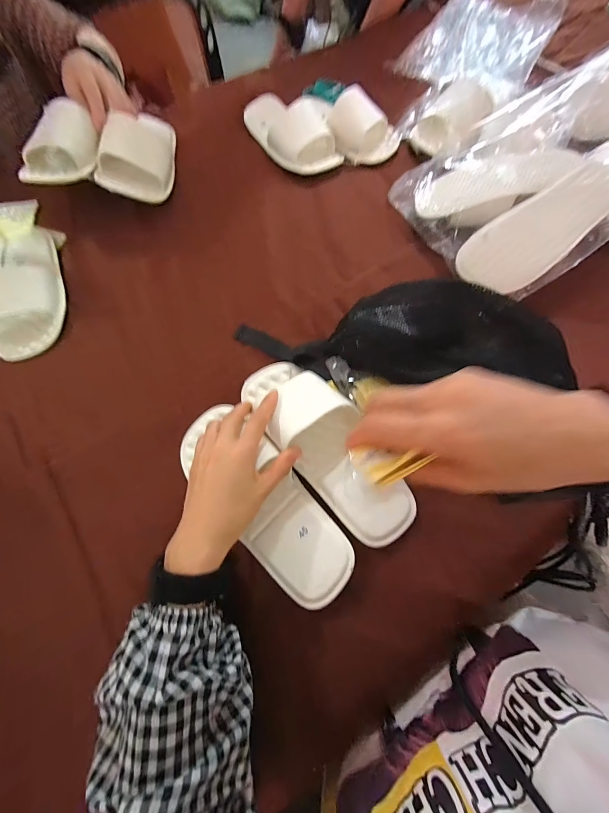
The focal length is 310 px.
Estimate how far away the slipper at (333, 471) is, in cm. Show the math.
Opposite edges: (264, 366), (403, 534)
True size across the line of sight: about 23.9 cm
Size in the image = sqrt((403 - 264)^2 + (534 - 366)^2) = 218 px
Depth = focal length * true size / size in the image = 310 * 23.9 / 218 = 34.0 cm
